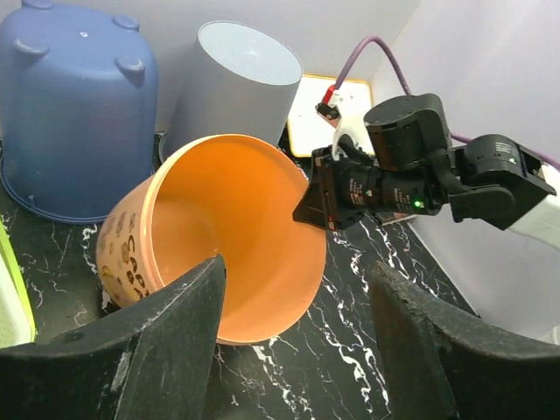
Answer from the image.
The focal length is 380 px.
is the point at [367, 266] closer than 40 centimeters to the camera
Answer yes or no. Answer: no
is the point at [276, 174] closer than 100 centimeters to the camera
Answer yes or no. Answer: yes
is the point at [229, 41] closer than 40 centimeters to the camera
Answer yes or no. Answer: no
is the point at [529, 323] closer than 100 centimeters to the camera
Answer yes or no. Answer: yes
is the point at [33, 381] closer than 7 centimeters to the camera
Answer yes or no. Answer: yes
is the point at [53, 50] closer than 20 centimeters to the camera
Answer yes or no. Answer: no
